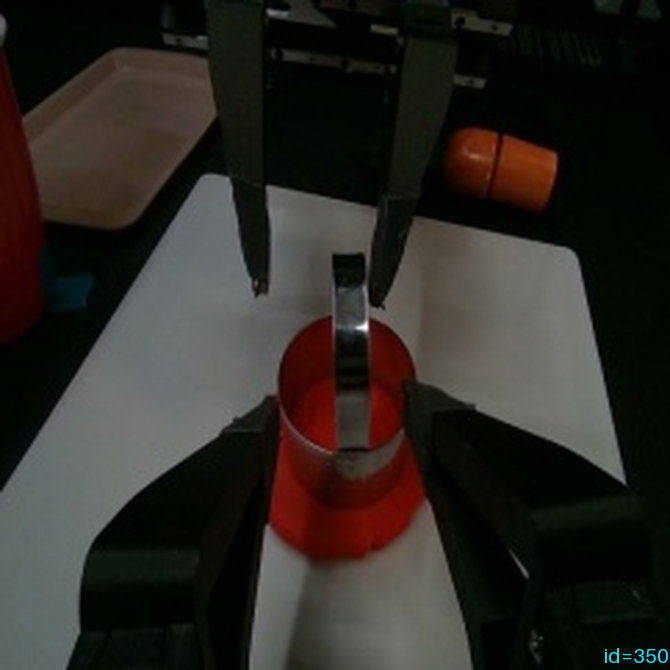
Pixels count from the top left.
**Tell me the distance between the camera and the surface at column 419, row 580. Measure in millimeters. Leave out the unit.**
161

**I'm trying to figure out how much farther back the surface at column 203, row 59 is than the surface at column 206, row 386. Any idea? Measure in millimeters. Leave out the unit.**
202

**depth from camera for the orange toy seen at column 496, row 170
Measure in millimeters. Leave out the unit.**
274

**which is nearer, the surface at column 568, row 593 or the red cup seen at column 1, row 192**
surface at column 568, row 593

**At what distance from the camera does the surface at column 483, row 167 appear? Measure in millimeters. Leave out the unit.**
277

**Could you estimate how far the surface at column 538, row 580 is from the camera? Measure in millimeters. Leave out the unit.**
72

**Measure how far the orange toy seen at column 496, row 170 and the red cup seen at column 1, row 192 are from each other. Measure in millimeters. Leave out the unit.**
266

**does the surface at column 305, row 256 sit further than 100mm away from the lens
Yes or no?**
Yes

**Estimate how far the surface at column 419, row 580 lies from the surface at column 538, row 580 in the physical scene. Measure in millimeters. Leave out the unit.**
96

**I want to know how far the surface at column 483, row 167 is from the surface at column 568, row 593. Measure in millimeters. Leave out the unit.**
241

